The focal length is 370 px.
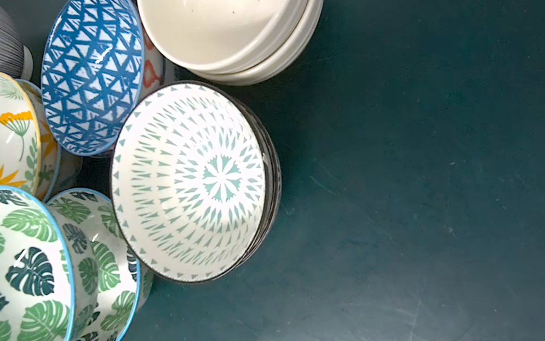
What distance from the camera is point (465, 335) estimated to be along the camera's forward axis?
0.783 feet

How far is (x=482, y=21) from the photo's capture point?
0.822 ft

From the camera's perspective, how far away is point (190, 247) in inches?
10.02

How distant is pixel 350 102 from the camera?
0.272m

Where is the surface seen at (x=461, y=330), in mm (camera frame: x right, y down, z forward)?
(119, 95, 239)

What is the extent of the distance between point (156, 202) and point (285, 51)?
0.445ft

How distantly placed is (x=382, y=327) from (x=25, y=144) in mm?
353

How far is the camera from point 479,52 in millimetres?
250

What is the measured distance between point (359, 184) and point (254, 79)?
0.329 feet

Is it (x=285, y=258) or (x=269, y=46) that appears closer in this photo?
(x=269, y=46)

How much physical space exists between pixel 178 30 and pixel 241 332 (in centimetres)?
21.3

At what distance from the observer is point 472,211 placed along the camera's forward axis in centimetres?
24.3

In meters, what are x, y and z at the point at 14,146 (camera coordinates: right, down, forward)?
(-0.253, -0.022, 0.344)

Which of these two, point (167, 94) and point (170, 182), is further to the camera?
point (170, 182)

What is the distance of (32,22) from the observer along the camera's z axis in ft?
1.262

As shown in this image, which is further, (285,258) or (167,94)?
(285,258)

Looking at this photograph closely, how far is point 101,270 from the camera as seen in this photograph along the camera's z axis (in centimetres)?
25.8

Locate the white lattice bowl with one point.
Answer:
[189, 181]
